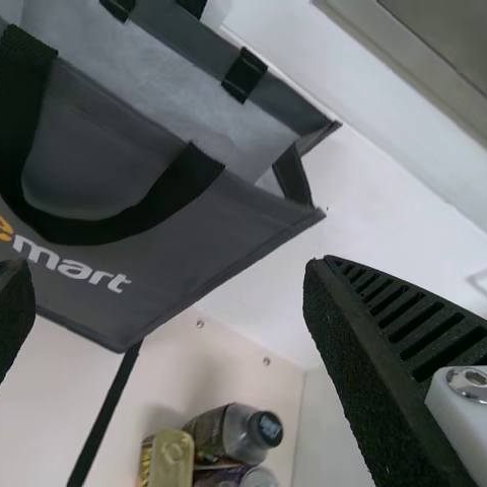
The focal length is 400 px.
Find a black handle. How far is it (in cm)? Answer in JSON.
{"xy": [24, 60], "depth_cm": 21.3}
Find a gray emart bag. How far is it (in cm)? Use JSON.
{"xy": [67, 161], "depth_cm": 27.3}
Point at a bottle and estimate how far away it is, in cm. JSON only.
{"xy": [235, 433], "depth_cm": 46.1}
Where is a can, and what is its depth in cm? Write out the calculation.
Location: (166, 450)
Edge pixels: (140, 458), (193, 458)
Size in pixels = 193 - 140 = 53 px
Physical size ≈ 6.7 cm
Distance from the camera = focal length * physical size / size in pixels = 400 * 6.7 / 53 = 50.6 cm
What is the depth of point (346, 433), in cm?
57.7
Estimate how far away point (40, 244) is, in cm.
35.8
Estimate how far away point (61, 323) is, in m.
0.537
